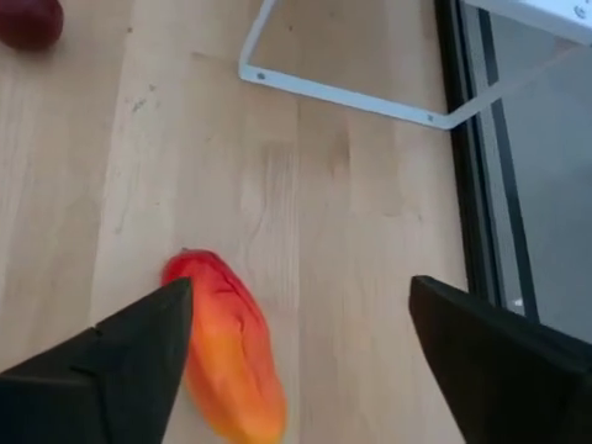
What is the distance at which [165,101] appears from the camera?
0.287 meters

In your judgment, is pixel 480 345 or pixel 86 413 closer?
pixel 86 413

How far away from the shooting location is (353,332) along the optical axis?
30.0 centimetres

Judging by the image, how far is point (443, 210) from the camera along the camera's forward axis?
0.367 meters

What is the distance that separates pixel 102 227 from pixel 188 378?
11.0 cm

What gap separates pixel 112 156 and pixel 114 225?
0.048 metres

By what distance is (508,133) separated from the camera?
1.800 metres

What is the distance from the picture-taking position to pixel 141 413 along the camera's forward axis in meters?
0.071

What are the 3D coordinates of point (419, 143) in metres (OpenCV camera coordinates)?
(0.113, -0.072, 0.377)

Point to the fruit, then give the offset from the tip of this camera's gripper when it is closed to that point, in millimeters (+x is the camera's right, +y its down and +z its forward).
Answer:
(230, 355), offset (-36, 51, 97)

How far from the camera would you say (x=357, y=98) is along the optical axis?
0.358 meters

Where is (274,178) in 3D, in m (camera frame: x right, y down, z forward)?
(-0.017, -0.034, 0.307)

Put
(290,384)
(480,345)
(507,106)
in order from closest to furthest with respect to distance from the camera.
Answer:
(480,345) < (290,384) < (507,106)

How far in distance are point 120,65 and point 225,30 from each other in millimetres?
93

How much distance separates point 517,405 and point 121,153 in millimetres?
261

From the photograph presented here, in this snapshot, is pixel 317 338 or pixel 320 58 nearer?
pixel 317 338

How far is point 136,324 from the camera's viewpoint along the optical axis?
72mm

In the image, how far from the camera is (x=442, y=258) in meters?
0.352
